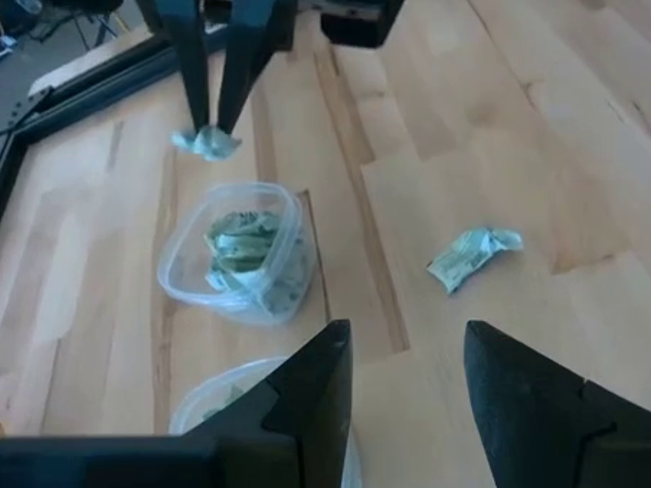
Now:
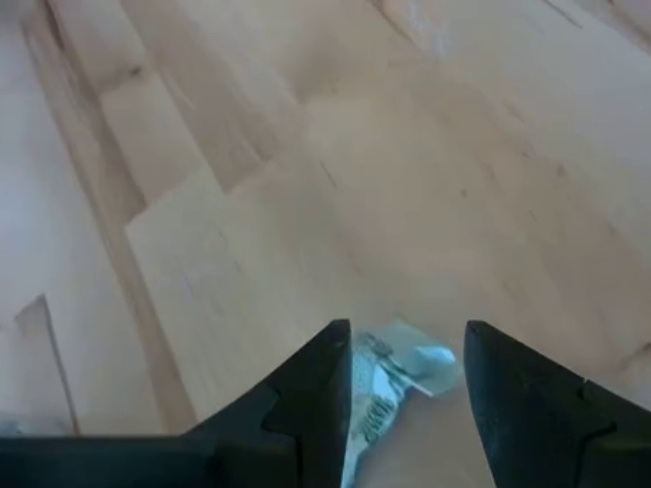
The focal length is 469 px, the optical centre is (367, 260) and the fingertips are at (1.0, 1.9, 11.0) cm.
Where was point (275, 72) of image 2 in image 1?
[461, 110]
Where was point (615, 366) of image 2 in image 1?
[591, 261]
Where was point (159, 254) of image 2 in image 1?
[378, 181]
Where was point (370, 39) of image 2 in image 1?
[516, 106]
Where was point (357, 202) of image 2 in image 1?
[490, 177]
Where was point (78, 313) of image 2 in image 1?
[327, 199]
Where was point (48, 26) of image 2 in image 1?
[331, 61]
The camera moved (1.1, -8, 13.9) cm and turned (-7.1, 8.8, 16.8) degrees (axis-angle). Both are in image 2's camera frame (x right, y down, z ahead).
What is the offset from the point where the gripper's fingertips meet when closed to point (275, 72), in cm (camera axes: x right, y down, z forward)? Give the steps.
Match in image 1: (461, 110)
Lens distortion: small
Without the rotation = (461, 110) rotated by (7.1, -8.8, -16.8) degrees = (334, 34)
Disparity in x = 334 - 275 = 59 px
Pixels from centre = 334 - 367 = -33 px
Depth = (focal length * move right - pixels from centre * move ahead) / disparity = (469 * 1.1 - (-33) * 13.9) / 59 = (515.9 - (-458.7)) / 59 = 974.6 / 59 = 16.5 cm
Right of the camera = (x - centre x) * depth / focal length = (275 - 367) * 16.5 / 469 = -3.2 cm
Down from the camera = (y - centre y) * depth / focal length = (72 - 260) * 16.5 / 469 = -6.6 cm
Offset = (right, down, depth) - fingertips = (-3.2, -6.6, 16.5) - (1.0, 1.9, 11.0) = (-4.2, -8.5, 5.5) cm
Would closing now pinch that exact spot? no
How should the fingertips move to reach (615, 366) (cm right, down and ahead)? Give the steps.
Match in image 1: (591, 261)
Lens distortion: small
Without the rotation = (591, 261) rotated by (7.1, -8.8, -16.8) degrees = (495, 153)
Disparity in y = 153 - 366 = -213 px
Pixels from centre = 153 - 260 = -107 px
Depth = (focal length * move down - pixels from centre * move ahead) / disparity = (469 * (-8) - (-107) * 13.9) / (-213) = (-3752 - (-1487.3)) / (-213) = -2264.7 / (-213) = 10.6 cm
Right of the camera = (x - centre x) * depth / focal length = (615 - 367) * 10.6 / 469 = 5.6 cm
Down from the camera = (y - centre y) * depth / focal length = (366 - 260) * 10.6 / 469 = 2.4 cm
Offset = (right, down, depth) - fingertips = (5.6, 2.4, 10.6) - (1.0, 1.9, 11.0) = (4.6, 0.5, -0.4) cm
Would closing now pinch that exact spot? maybe
